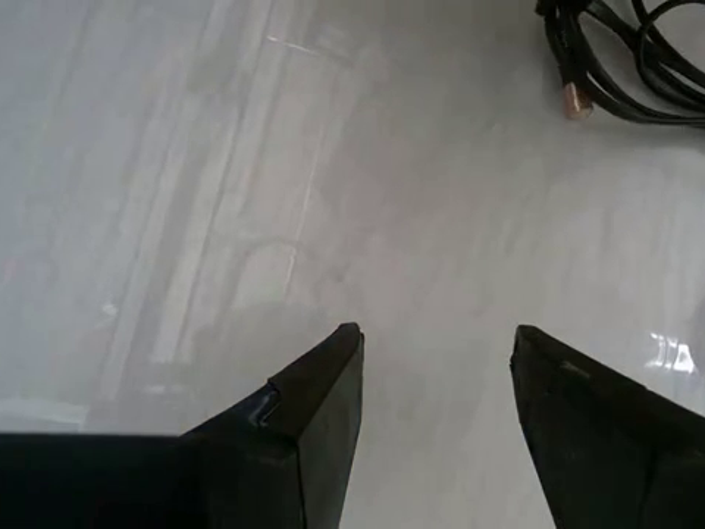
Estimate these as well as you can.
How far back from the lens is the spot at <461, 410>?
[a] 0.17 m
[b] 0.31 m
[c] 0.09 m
a

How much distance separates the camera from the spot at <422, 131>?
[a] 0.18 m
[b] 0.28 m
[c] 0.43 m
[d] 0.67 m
a

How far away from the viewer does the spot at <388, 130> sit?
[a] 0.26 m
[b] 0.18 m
b

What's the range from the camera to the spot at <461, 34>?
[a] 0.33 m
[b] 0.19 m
b

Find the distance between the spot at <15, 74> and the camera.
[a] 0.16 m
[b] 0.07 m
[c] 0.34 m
a

